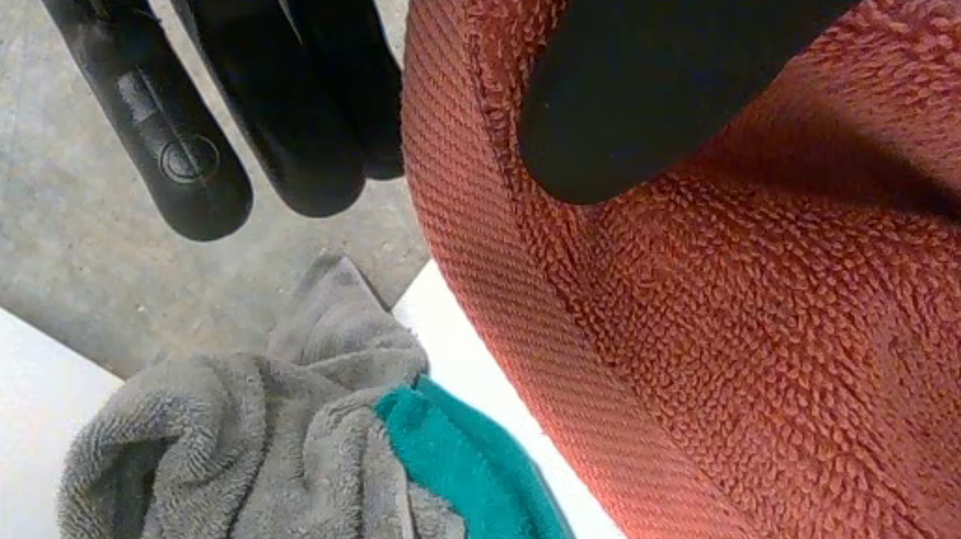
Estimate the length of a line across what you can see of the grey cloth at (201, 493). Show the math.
Actual size: about 16.3 cm
Endpoints: (62, 526), (391, 448)
Size in pixels = sqrt((391 - 62)^2 + (526 - 448)^2) = 338 px
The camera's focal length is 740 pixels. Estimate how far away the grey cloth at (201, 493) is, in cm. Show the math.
Distance = focal length * actual size / size in pixels = 740 * 16.3 / 338 = 35.7 cm
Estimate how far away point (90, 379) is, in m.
0.582
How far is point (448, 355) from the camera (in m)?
0.469
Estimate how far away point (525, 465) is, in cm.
30.0
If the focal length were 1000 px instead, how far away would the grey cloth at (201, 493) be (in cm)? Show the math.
Distance = focal length * actual size / size in pixels = 1000 * 16.3 / 338 = 48.2 cm
